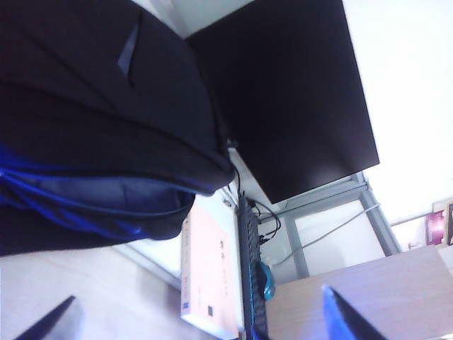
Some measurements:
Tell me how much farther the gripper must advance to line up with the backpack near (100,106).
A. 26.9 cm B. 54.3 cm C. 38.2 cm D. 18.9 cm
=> D.
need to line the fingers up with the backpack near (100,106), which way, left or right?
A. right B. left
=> B.
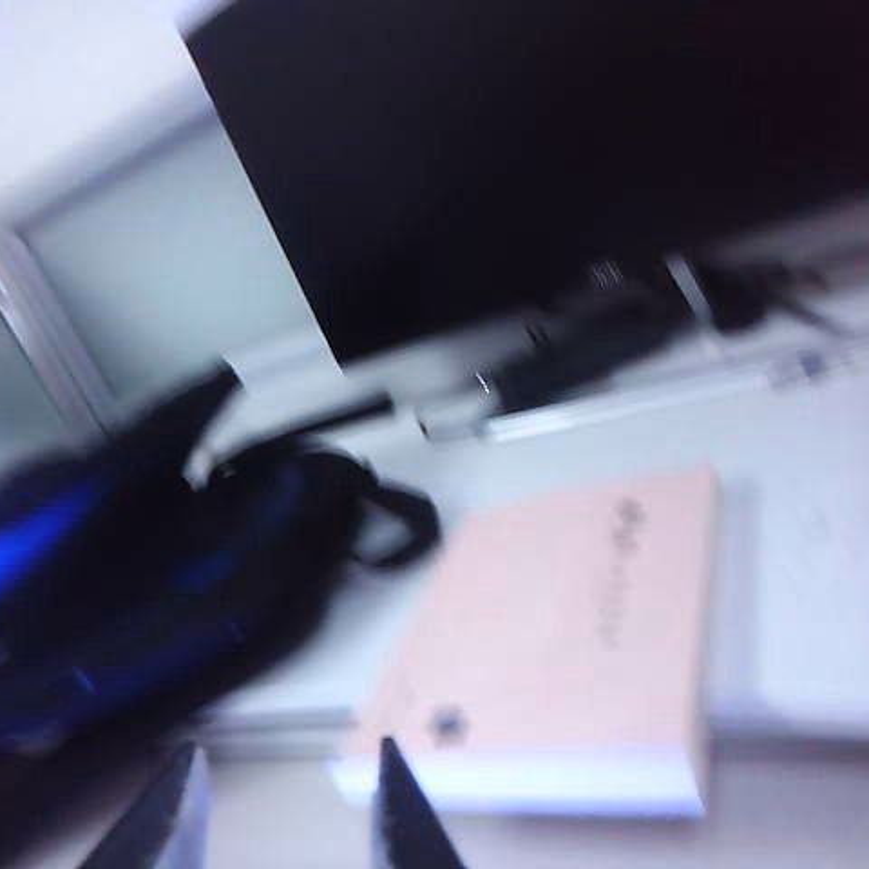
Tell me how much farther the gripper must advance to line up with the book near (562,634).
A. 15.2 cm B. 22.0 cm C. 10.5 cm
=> B.
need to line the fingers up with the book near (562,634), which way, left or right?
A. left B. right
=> B.
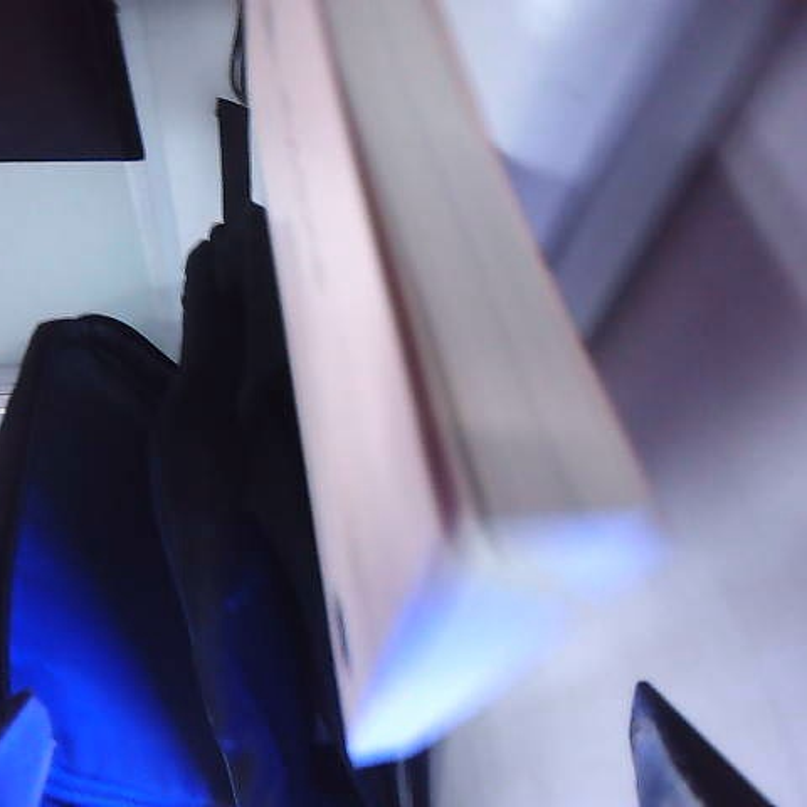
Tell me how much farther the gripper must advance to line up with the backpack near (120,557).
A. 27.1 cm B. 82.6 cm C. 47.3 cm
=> A.
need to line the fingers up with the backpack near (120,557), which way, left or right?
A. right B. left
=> B.
